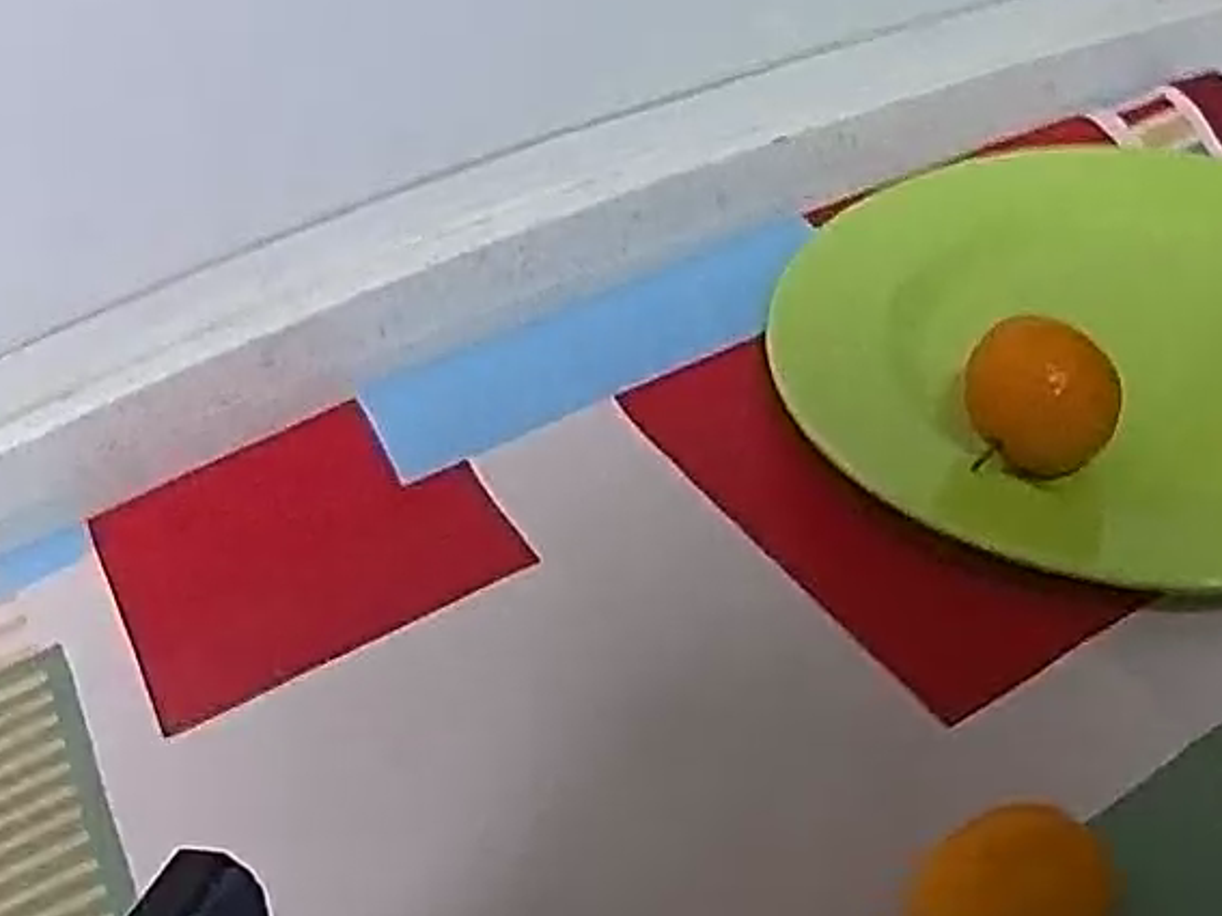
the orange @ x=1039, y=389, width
About 1.6 inches across.

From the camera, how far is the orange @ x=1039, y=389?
Its depth is about 12.4 inches.

